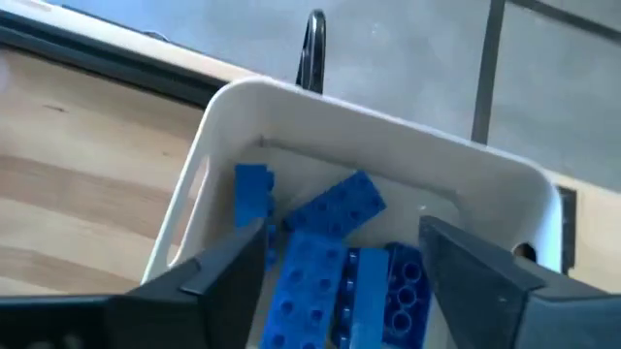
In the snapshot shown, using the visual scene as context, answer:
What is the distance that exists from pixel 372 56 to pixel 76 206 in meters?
1.228

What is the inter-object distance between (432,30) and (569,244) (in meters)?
1.348

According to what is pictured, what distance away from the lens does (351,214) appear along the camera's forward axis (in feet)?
0.671

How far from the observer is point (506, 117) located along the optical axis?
130.2cm

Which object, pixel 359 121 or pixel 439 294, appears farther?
pixel 359 121

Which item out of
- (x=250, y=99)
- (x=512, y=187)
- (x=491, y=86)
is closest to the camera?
(x=250, y=99)

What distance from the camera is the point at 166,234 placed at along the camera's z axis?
137 mm

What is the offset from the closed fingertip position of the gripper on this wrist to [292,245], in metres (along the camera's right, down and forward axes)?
(-0.025, 0.023, 0.079)

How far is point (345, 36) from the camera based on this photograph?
1260 millimetres

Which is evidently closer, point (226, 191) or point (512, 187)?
point (512, 187)

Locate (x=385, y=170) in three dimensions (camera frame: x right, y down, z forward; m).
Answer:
(0.051, -0.004, 0.233)

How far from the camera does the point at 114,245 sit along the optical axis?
0.667 feet

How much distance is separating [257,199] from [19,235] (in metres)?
0.153

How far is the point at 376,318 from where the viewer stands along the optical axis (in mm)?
190

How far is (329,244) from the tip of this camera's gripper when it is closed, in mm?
84

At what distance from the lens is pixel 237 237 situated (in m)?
0.088

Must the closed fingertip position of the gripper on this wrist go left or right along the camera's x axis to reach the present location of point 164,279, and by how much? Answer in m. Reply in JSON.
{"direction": "left", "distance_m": 0.042}

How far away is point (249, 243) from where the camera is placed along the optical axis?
86mm

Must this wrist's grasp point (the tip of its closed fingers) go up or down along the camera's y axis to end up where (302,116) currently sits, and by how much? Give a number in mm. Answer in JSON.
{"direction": "up", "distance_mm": 53}

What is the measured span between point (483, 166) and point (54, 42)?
291 mm

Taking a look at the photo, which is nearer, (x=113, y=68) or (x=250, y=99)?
(x=250, y=99)

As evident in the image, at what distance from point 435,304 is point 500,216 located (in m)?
0.078

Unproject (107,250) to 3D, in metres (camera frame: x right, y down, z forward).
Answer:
(-0.136, 0.048, 0.202)

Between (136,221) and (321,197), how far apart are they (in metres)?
0.125

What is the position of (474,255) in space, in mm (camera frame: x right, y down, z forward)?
(37, 19, 74)

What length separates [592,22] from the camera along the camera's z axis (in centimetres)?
154.1

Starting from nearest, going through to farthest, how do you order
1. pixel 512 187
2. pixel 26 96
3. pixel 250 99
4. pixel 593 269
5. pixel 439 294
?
pixel 439 294, pixel 250 99, pixel 512 187, pixel 26 96, pixel 593 269
